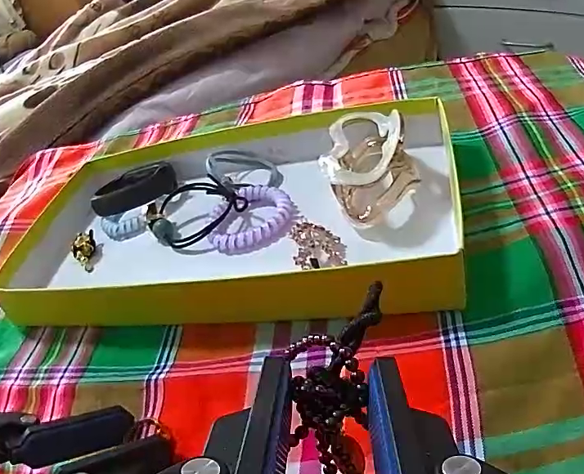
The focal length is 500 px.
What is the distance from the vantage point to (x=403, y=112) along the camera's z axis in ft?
1.02

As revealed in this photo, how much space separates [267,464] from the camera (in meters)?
0.08

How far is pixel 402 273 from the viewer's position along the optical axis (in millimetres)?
200

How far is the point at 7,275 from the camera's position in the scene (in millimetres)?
293

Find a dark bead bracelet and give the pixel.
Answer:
(329, 410)

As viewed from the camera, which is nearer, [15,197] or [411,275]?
[411,275]

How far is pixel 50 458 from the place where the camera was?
0.565 feet

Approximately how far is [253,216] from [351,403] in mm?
200

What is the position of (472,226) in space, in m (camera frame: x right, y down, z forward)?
(0.093, -0.006, 0.250)

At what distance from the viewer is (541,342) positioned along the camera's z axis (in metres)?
0.18

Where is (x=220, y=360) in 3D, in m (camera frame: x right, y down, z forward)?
(-0.033, 0.057, 0.227)

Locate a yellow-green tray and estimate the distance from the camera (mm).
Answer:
(247, 300), 226 mm

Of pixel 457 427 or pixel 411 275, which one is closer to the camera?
pixel 457 427

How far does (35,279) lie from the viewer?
0.32 meters

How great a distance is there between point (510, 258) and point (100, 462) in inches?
7.82

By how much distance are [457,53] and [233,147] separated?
71.9 cm

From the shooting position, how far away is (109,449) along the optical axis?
172mm

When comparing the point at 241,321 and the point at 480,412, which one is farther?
the point at 241,321

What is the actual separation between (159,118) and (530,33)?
646mm
